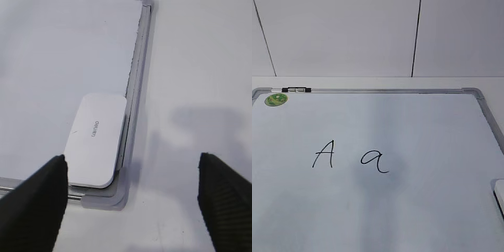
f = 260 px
Camera distance of the blackboard seen at (44, 63)?
1. 16.9 in 2. 7.7 in
=> 1.
Guess how far the spot at (222, 201) is from the lens.
1. 3.7 in 2. 9.7 in 3. 15.7 in 4. 6.0 in
=> 1.
Does the spot at (96, 182) appear closer to the camera than the spot at (37, 24) in this picture?
1. No 2. Yes
=> 2.
Which is further into the scene, the spot at (67, 244) or the spot at (134, 144)?
1. the spot at (134, 144) 2. the spot at (67, 244)
=> 1.
which is nearer, the spot at (48, 22) or the eraser seen at (97, 138)
1. the spot at (48, 22) 2. the eraser seen at (97, 138)
=> 2.
